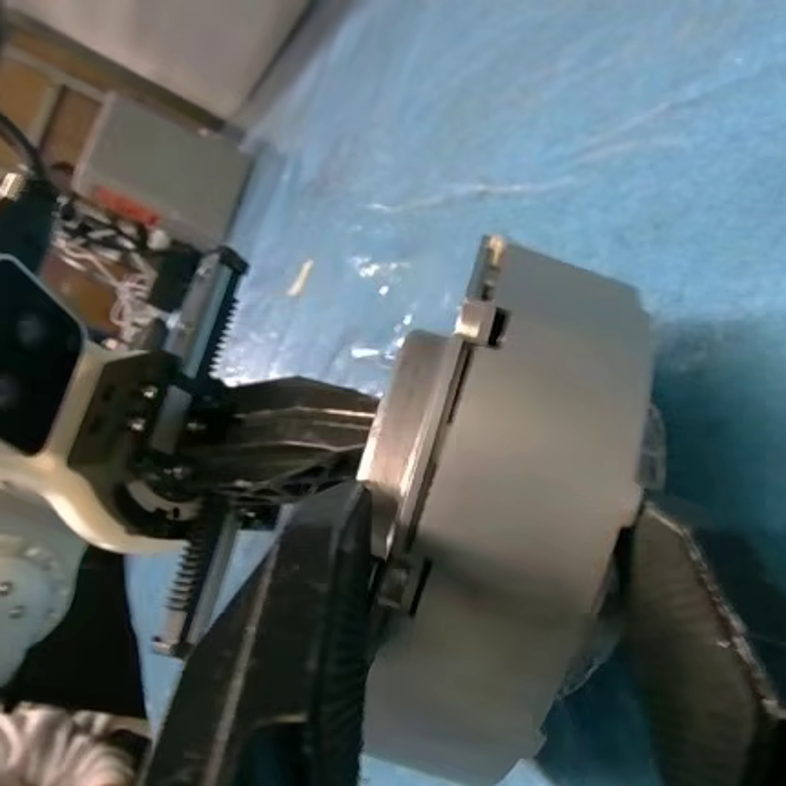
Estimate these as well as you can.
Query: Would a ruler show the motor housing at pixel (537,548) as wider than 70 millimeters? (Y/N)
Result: N
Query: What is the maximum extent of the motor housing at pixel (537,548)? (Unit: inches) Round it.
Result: 3 inches
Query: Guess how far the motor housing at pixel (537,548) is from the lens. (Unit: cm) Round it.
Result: 9 centimeters
